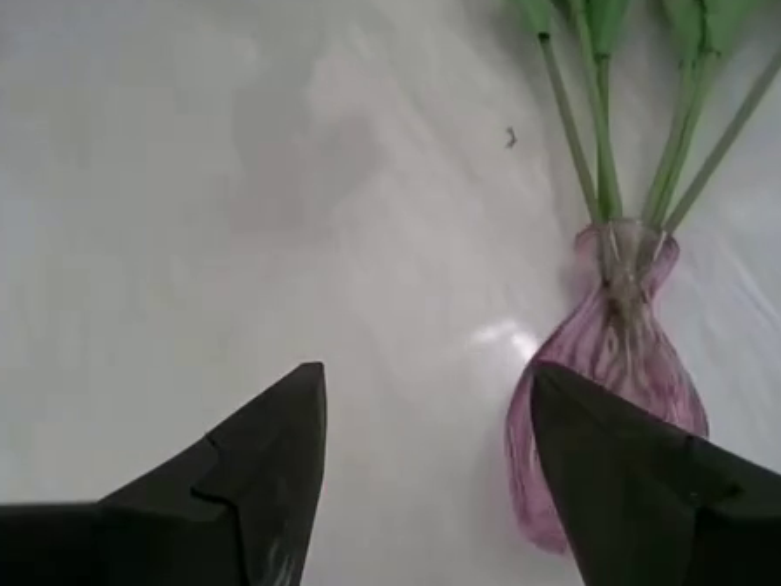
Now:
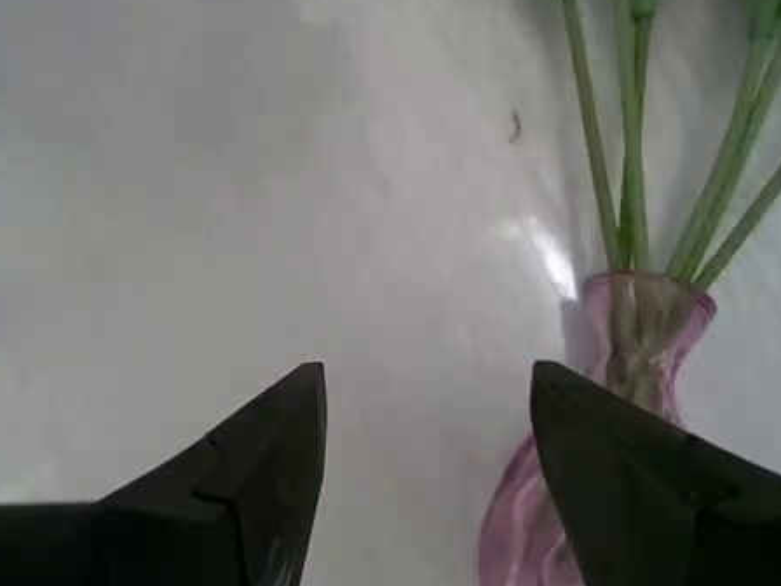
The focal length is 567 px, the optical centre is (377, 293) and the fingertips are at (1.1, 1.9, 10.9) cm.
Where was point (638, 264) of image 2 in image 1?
[615, 215]
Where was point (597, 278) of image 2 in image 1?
[582, 234]
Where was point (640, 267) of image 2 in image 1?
[617, 217]
